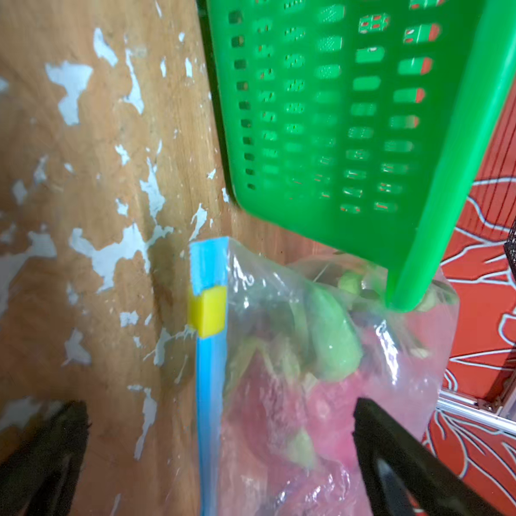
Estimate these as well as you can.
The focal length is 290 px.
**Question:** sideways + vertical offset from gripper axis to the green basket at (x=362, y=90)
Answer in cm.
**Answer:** Right: 4.9 centimeters, up: 9.0 centimeters

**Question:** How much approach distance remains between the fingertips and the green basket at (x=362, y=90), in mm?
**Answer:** Around 53 millimeters

